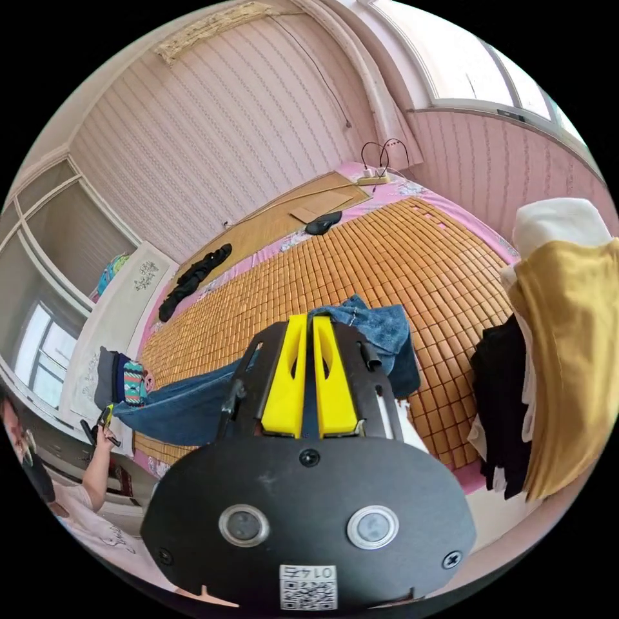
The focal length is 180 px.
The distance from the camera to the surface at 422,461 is 3.9cm.
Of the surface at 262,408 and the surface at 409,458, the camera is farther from the surface at 262,408.
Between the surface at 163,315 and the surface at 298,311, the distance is 108.2cm.
